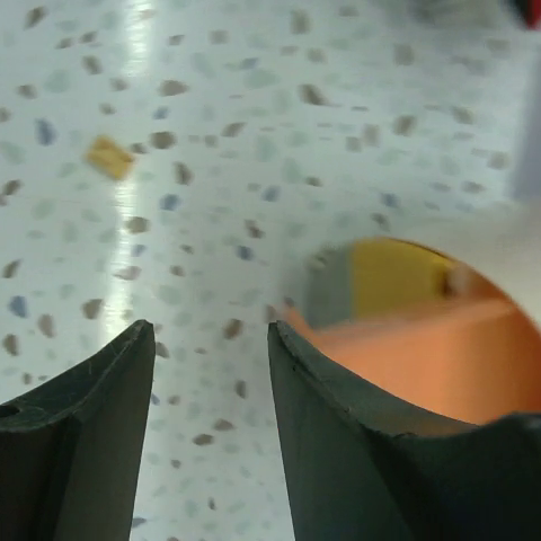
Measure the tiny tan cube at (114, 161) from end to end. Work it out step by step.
Physical size ≈ 3.2 cm
Opposite edges: (92, 146), (128, 170)
Size in the image = √((128 − 92)² + (170 − 146)²) = 43 px
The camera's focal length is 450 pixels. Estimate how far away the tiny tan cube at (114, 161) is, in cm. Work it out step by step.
Distance from the camera = focal length × physical size / size in the image = 450 × 3.2 / 43 = 33.5 cm
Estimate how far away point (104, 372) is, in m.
0.097
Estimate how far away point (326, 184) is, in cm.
40.8
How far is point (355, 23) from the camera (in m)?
0.384
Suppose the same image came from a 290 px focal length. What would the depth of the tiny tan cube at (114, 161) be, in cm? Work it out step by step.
Distance from the camera = focal length × physical size / size in the image = 290 × 3.2 / 43 = 21.6 cm
